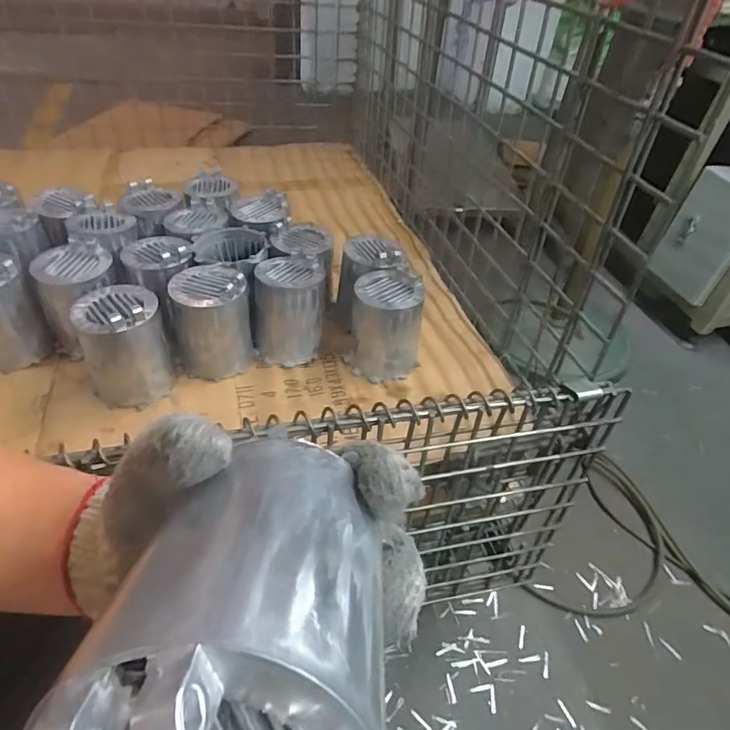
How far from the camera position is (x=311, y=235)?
69.1cm

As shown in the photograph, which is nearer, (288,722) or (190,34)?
(288,722)

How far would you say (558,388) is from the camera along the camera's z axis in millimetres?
507

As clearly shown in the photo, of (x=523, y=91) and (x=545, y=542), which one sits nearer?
(x=523, y=91)

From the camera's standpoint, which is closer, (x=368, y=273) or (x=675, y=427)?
(x=368, y=273)

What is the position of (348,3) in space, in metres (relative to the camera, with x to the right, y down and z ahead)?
(-0.034, -0.754, 1.048)

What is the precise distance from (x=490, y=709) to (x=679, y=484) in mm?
605

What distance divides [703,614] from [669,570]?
76 millimetres

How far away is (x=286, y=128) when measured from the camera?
1218 millimetres

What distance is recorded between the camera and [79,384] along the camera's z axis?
607 millimetres

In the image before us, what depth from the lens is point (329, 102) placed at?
1.199 metres

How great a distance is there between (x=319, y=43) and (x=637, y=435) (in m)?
1.124

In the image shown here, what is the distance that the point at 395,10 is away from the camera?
891 mm

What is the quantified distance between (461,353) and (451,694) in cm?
49.6

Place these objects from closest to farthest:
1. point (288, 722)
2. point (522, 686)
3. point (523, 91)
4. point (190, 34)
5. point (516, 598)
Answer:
point (288, 722), point (523, 91), point (522, 686), point (516, 598), point (190, 34)

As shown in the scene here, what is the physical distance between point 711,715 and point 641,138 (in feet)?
2.593

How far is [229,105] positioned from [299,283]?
80.7 cm

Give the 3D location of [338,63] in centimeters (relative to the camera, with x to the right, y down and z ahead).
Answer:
(-6.0, -68.9, 114.6)

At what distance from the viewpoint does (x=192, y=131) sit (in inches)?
47.22

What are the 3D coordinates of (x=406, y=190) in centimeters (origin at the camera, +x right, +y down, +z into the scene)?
(8.7, -36.7, 105.3)

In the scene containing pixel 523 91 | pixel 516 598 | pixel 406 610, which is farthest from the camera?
pixel 516 598

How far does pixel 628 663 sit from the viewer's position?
2.510ft

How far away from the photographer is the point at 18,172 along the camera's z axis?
1.121m
